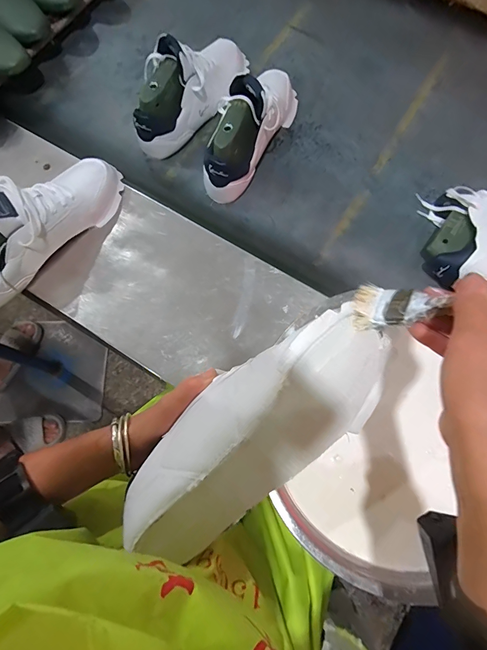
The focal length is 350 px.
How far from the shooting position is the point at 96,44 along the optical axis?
2.448 feet

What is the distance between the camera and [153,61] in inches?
23.63

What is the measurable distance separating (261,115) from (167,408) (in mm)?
484

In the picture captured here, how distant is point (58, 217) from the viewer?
51.6cm

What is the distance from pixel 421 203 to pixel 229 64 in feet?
1.46

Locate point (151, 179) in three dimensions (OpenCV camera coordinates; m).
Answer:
(-0.177, -0.279, 0.675)

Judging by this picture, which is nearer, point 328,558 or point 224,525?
point 224,525

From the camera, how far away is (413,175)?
644 millimetres

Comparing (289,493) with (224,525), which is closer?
(224,525)

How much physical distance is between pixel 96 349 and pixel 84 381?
0.12 m

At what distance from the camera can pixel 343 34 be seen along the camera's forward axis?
2.438 feet

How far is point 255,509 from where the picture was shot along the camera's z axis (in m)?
0.47

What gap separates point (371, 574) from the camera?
362 mm

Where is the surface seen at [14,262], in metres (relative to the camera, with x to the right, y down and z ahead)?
(-0.323, -0.088, 0.497)

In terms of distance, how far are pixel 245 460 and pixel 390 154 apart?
0.62 metres

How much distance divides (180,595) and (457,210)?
2.082 ft

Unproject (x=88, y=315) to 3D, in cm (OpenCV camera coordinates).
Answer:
(-23.6, -1.4, 53.6)

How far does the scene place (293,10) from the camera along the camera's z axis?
0.75m

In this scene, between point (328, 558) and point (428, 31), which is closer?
point (328, 558)

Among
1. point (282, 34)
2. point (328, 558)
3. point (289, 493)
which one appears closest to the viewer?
point (328, 558)

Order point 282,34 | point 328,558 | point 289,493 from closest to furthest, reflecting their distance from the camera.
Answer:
1. point 328,558
2. point 289,493
3. point 282,34

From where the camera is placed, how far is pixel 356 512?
398 millimetres

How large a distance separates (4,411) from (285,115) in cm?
124.0
